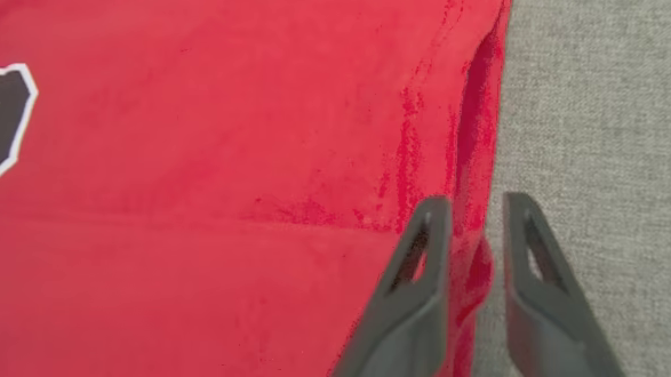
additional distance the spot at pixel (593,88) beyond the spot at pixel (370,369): 7.7 cm.
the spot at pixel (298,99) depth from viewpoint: 16.7 cm.
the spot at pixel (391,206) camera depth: 14.0 cm.
